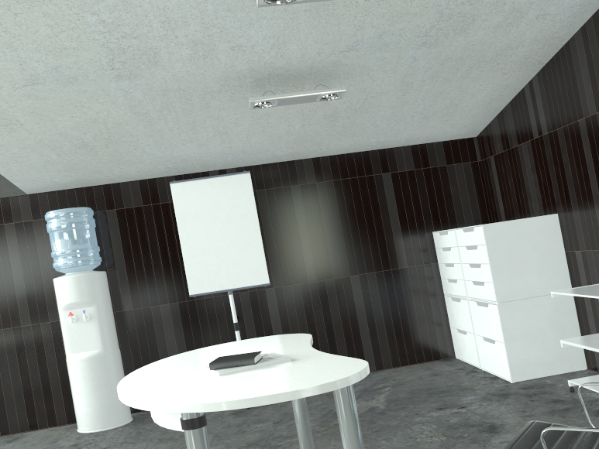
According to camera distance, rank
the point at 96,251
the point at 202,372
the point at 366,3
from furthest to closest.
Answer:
the point at 96,251 > the point at 366,3 > the point at 202,372

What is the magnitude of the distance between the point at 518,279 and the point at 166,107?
9.01ft

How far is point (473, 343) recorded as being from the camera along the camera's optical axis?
18.4ft

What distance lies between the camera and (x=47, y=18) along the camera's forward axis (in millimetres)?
3319

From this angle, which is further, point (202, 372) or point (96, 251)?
point (96, 251)

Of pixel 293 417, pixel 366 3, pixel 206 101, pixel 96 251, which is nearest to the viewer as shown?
pixel 366 3

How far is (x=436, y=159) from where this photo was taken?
248 inches

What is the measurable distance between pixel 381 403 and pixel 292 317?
142cm

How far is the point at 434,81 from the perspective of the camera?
15.9 feet

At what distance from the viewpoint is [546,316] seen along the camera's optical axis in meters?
4.94

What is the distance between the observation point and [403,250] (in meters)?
6.22

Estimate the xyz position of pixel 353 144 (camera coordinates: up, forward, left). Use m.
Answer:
(0.70, 6.00, -0.48)

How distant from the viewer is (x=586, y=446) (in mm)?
2255

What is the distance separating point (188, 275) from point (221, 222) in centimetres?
51

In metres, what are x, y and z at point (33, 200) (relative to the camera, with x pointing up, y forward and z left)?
(0.20, 5.96, 2.26)

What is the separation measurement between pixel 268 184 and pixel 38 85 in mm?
2520

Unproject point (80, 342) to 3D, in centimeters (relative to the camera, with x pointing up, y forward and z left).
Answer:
(-94, 553, 173)

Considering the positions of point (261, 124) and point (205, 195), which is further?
point (205, 195)

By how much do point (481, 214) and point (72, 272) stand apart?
11.8 ft

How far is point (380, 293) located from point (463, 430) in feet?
7.57

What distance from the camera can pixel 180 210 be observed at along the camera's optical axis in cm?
569

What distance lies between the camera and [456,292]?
19.1 feet

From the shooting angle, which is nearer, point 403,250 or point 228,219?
point 228,219
